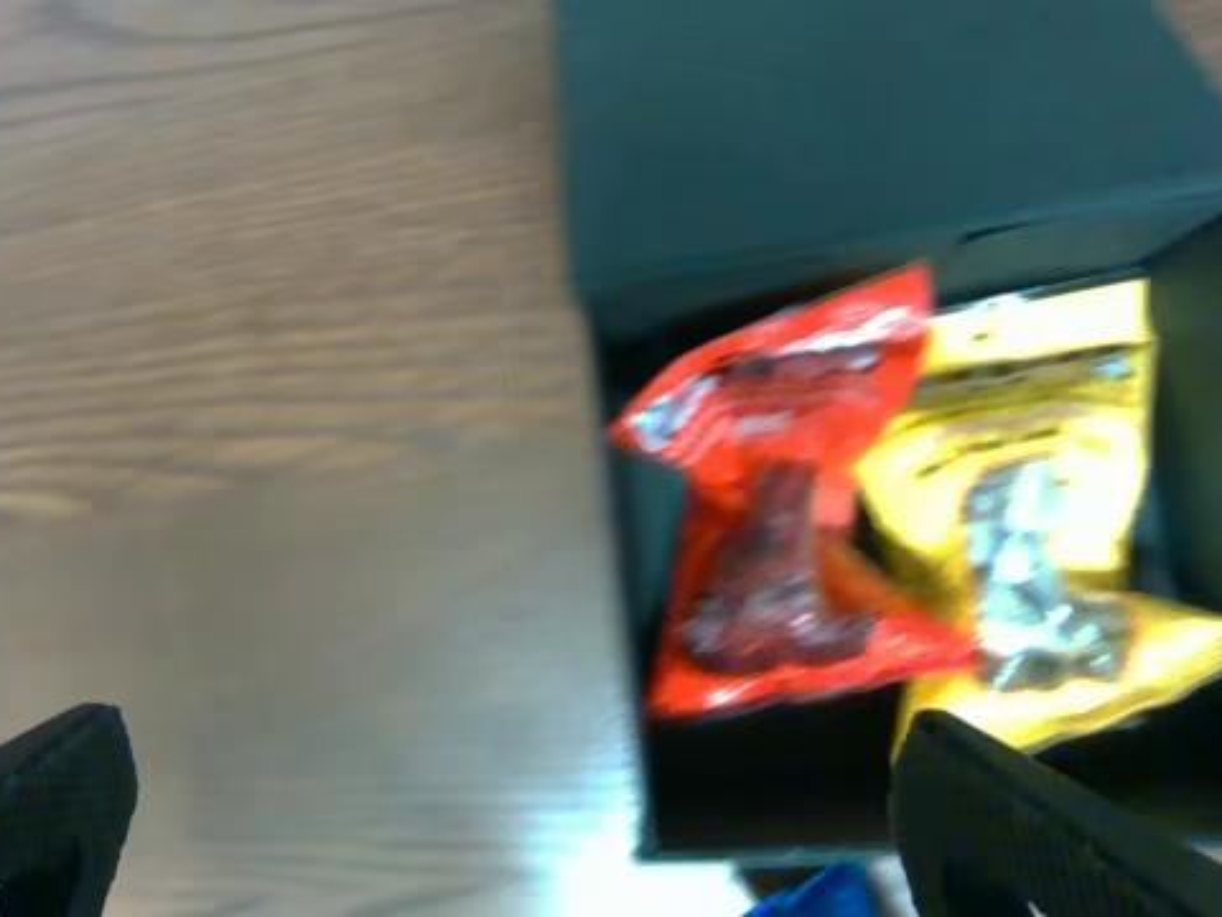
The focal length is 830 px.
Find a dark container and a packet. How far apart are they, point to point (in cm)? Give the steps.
Dark container: at (836, 138), depth ~ 27.0 cm
Packet: at (1004, 469), depth ~ 26.7 cm
Gap in the image plane ~ 12.1 cm
Depth gap = 27.0 - 26.7 = 0.3 cm
Distance = sqrt(gap in the image plane**2 + depth gap**2) = sqrt(12.1**2 + 0.3**2) = 12.1 cm
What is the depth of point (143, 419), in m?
0.39
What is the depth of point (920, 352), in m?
0.27
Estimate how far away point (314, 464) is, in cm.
36.6
